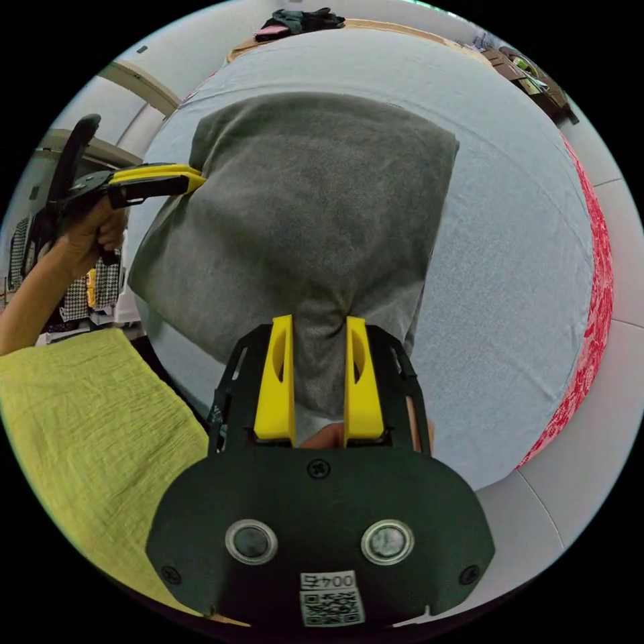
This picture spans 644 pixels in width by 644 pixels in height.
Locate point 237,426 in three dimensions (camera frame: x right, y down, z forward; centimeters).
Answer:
(-3.2, 3.7, 6.1)

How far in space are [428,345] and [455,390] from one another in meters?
0.064

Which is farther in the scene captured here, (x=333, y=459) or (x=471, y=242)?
(x=471, y=242)

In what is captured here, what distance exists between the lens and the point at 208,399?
0.669 feet

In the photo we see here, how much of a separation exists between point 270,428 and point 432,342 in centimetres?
15.8

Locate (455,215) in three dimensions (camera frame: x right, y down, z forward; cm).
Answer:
(13.1, -11.1, 13.7)

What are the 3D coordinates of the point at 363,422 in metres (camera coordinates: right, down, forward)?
(0.015, 0.035, 0.064)

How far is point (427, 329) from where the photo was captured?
0.517 ft

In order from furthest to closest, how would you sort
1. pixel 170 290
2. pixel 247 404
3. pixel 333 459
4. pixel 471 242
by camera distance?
pixel 170 290, pixel 471 242, pixel 247 404, pixel 333 459

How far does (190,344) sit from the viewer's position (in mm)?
195

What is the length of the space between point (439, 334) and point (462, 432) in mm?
132

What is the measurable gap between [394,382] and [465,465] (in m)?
0.256

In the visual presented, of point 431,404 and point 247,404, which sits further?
point 431,404

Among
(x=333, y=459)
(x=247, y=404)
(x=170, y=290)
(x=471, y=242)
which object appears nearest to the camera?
(x=333, y=459)

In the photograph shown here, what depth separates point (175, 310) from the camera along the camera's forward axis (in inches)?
7.22

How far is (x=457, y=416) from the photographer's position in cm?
16.4

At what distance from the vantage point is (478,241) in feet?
0.450

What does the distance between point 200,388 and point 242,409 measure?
0.623ft

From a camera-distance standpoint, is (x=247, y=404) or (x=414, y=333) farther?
(x=414, y=333)

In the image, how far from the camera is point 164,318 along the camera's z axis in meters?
0.198

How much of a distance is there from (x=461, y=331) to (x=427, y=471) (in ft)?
0.515

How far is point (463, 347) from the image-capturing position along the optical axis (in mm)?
155

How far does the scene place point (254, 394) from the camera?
0.073 meters
